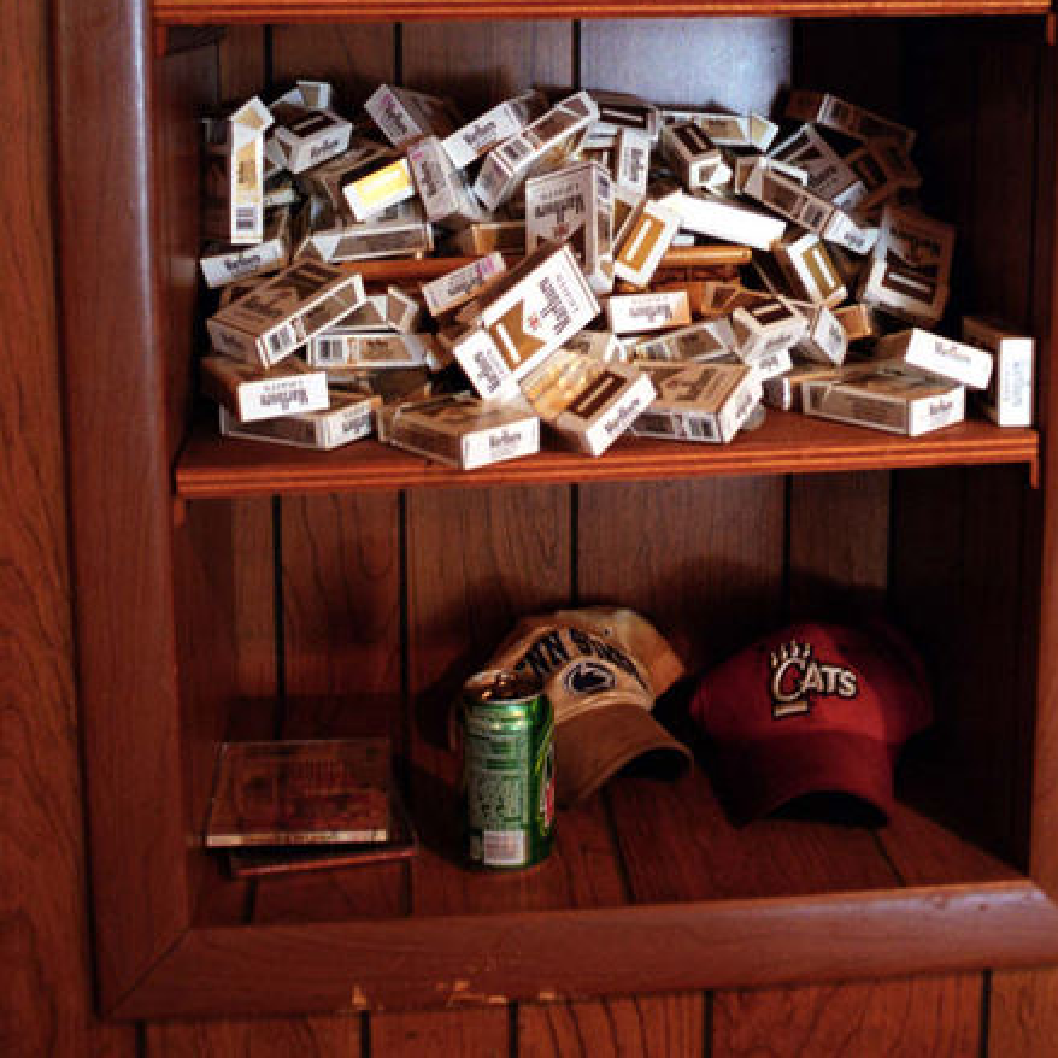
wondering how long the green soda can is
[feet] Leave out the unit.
0.4
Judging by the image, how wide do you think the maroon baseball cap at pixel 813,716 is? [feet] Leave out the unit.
0.5
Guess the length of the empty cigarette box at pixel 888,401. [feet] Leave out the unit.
0.3
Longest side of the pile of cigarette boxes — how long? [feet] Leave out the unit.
1.7
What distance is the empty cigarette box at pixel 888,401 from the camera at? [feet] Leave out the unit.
4.7
